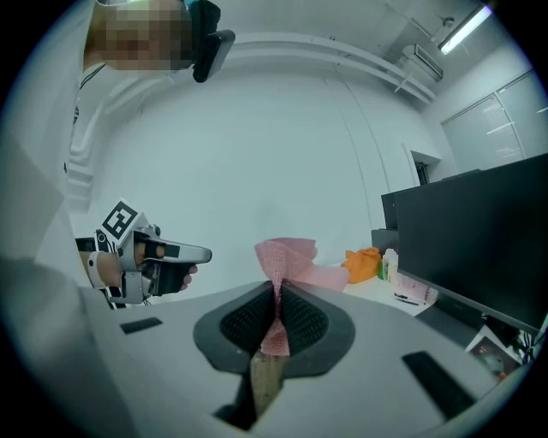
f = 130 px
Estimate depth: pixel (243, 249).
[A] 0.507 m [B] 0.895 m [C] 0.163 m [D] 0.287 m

B

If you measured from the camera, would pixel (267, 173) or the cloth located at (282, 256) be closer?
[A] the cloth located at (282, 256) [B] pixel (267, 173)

A

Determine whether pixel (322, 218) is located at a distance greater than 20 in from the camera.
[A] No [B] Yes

B

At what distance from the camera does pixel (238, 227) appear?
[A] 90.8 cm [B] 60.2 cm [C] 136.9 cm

A

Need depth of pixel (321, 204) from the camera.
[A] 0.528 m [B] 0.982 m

B

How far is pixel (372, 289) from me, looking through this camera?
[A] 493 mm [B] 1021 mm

A

